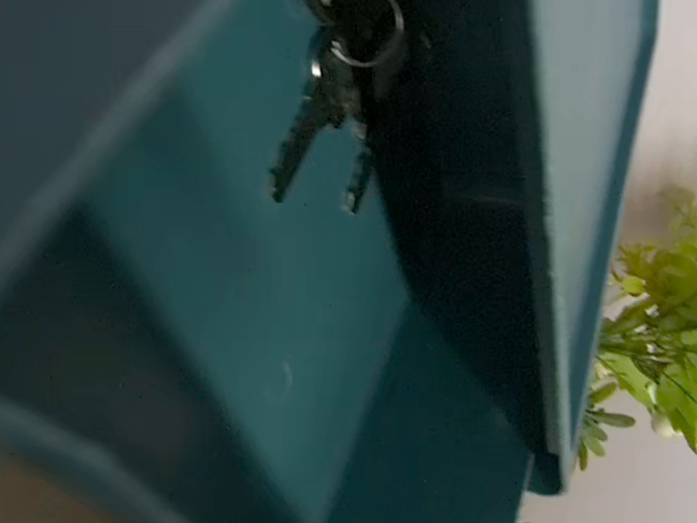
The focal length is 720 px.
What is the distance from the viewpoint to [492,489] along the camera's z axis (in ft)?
0.715

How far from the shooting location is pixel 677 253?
23.90 inches

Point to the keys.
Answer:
(341,86)

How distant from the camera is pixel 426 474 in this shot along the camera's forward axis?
22.6 cm

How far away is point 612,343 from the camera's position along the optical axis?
620 millimetres

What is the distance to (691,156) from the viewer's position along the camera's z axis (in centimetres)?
62.2

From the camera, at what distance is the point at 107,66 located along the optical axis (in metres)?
0.059

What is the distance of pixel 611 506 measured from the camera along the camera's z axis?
2.537ft

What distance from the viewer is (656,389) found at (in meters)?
0.603
